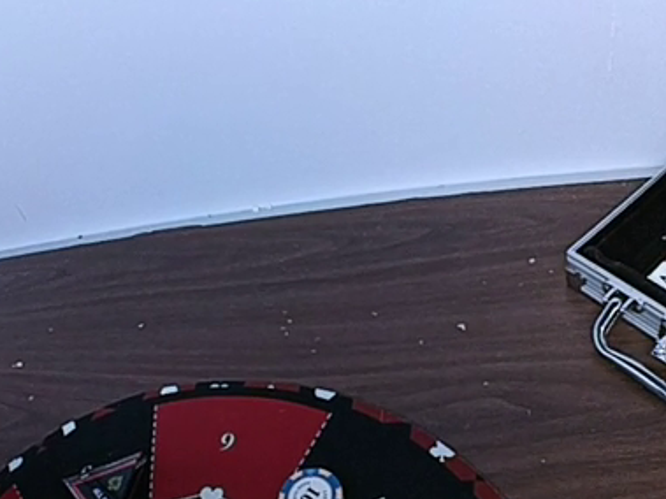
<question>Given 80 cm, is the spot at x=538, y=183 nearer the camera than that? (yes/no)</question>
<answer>yes</answer>
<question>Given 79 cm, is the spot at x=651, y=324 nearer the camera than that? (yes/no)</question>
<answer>yes</answer>
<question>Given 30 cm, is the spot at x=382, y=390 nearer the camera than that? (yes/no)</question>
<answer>no</answer>
